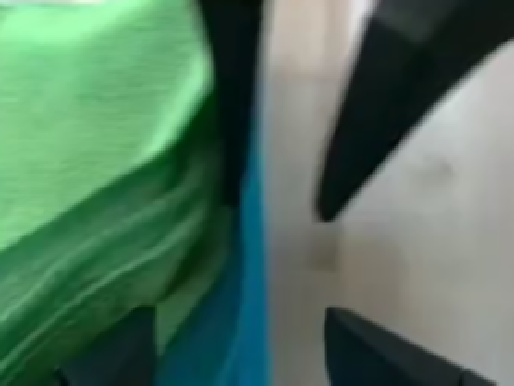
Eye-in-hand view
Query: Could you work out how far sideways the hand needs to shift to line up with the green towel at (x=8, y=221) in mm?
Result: Close to 67 mm to the left.
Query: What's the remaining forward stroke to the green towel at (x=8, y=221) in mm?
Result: Around 48 mm forward.
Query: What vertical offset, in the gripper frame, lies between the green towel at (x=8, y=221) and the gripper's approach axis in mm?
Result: The green towel at (x=8, y=221) is 9 mm up.
